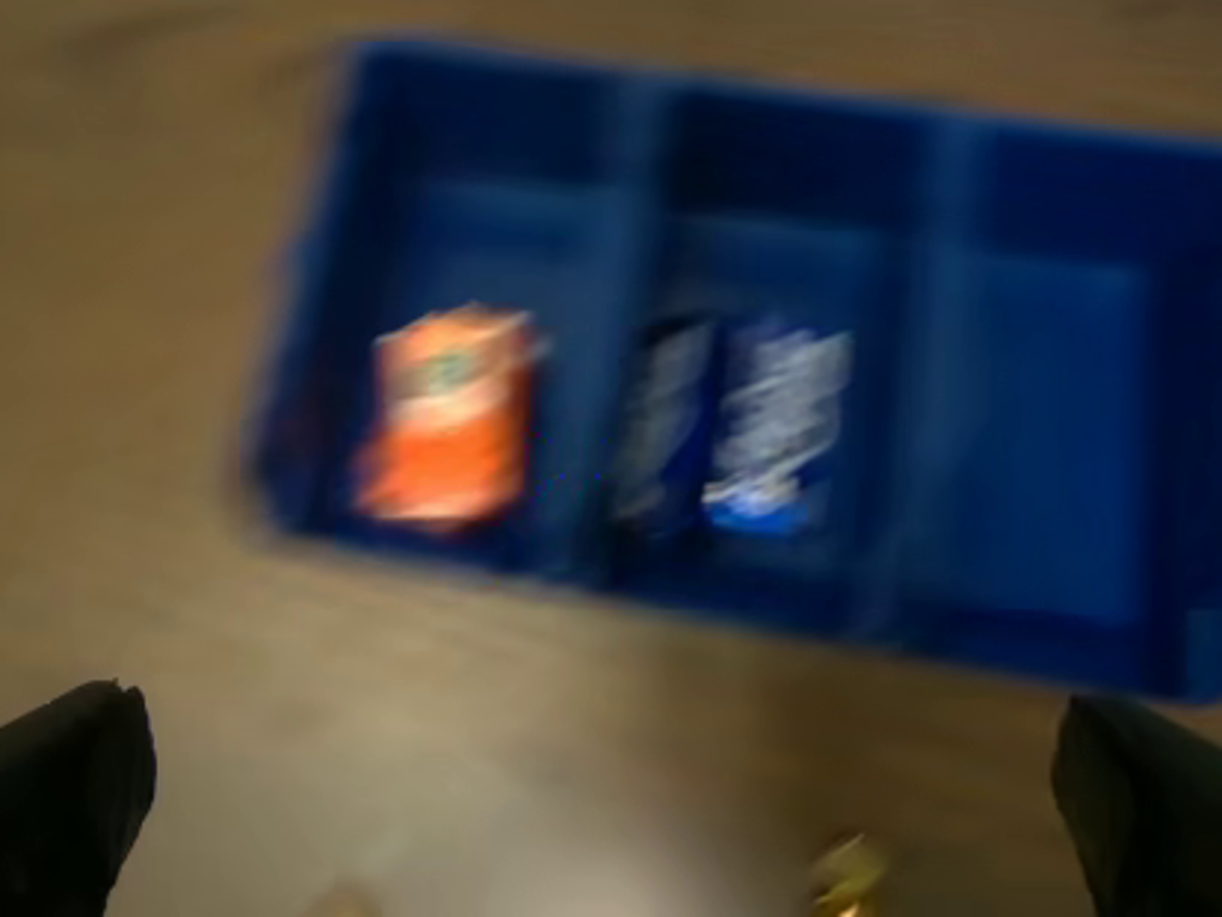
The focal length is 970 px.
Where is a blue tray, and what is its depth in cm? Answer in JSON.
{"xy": [1042, 261], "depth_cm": 36.6}
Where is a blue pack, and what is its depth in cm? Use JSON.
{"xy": [785, 359], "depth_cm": 33.5}
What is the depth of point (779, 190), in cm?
35.2
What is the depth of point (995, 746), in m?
0.324
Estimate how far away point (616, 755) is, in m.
0.327
